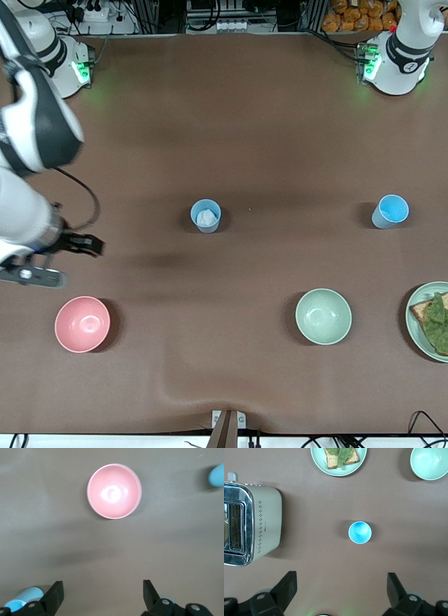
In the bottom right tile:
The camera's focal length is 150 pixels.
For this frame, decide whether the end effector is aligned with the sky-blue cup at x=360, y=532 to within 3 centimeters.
No
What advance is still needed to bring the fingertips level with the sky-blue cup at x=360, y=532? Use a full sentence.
Moving straight along its axis, the tool tip reaches the level of the sky-blue cup at x=360, y=532 after 43.3 centimeters.
